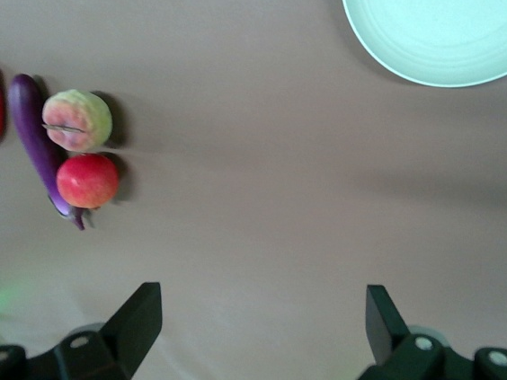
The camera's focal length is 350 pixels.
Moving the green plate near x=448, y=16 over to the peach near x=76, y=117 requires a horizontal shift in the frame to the left.
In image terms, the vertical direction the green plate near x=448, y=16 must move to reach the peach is down.
